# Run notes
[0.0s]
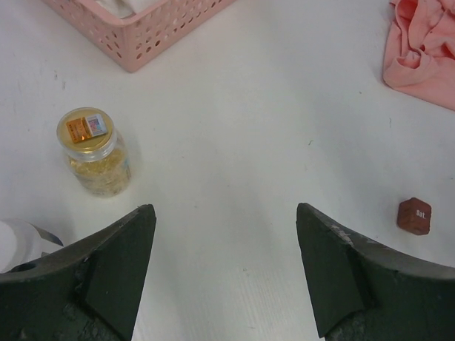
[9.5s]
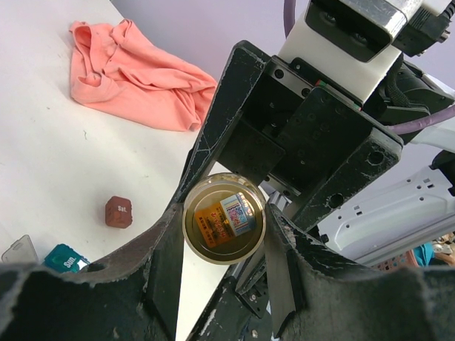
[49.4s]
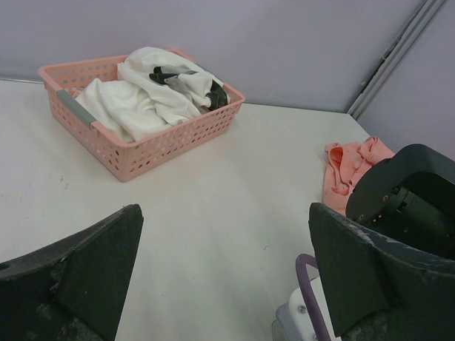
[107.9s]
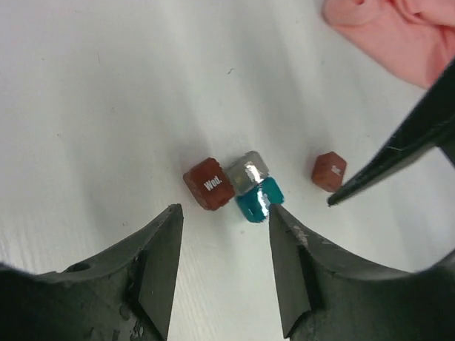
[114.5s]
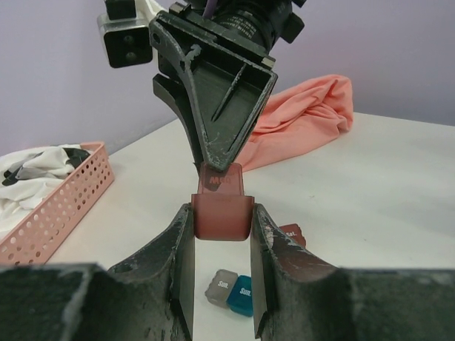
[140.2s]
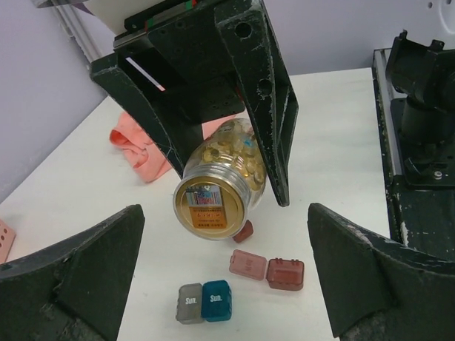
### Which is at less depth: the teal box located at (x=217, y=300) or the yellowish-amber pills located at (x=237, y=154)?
the yellowish-amber pills

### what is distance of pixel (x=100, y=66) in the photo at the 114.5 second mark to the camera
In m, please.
approximately 0.683m

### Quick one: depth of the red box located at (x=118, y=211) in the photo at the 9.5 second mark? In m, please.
approximately 0.367m

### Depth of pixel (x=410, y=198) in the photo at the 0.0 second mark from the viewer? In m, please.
approximately 0.340m

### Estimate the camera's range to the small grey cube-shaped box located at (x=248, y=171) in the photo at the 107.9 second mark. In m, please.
approximately 0.255m

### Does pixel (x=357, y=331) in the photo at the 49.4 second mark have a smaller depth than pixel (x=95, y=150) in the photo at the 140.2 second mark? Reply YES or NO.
YES

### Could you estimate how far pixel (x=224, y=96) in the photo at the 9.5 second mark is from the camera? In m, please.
approximately 0.166m

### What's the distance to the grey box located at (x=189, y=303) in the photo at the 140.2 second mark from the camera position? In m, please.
approximately 0.306m

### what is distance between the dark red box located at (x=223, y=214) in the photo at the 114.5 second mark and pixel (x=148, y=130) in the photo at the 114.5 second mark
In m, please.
approximately 0.739m

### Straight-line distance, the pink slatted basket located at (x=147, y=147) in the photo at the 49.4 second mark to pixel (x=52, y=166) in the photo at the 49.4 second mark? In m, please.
approximately 0.139m

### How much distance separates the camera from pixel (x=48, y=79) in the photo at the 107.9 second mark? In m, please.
approximately 0.212m

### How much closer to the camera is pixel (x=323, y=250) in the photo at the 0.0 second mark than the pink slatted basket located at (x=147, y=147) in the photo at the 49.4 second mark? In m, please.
0.312m

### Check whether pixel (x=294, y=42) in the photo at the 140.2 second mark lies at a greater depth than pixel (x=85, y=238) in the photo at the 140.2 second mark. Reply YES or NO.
YES

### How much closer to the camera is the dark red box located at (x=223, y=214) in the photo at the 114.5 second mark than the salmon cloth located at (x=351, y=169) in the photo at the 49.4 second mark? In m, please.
0.498m

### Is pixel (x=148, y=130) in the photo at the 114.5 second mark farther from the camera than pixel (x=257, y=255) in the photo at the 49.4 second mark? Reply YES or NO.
YES

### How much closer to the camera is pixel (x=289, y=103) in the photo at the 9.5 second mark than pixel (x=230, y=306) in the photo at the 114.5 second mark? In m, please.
0.133m

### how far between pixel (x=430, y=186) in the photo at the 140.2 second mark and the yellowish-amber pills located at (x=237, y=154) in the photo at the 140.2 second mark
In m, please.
approximately 0.304m

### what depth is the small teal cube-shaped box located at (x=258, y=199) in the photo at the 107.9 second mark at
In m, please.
approximately 0.254m

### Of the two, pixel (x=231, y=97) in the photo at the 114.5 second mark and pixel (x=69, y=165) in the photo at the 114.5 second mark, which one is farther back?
pixel (x=69, y=165) in the photo at the 114.5 second mark

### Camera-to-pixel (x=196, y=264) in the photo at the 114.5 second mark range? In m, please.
approximately 0.109m

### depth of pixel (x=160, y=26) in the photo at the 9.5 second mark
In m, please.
approximately 0.774m

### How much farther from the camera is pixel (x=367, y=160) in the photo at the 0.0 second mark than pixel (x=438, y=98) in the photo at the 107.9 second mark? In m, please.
0.241m

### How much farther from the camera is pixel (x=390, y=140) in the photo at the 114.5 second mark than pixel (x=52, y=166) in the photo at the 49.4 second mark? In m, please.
0.137m

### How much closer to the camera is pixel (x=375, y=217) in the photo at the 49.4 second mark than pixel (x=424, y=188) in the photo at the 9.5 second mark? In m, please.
0.228m

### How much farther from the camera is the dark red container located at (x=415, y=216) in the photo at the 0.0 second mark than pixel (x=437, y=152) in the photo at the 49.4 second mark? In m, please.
0.142m

